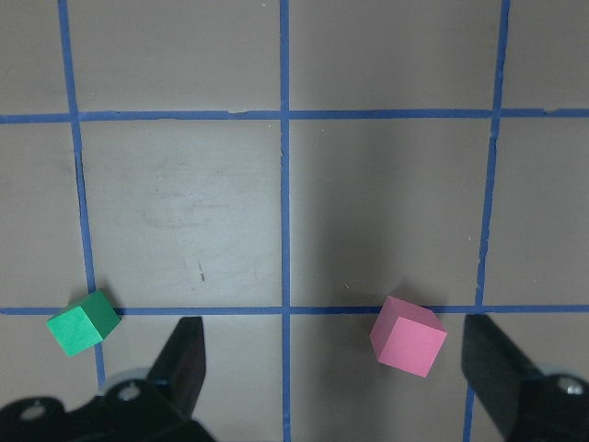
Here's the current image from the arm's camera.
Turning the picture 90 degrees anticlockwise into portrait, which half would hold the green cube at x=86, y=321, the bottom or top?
Bottom
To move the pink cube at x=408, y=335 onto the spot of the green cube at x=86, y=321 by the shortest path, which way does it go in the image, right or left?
Left
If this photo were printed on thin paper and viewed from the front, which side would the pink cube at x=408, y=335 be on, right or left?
Right
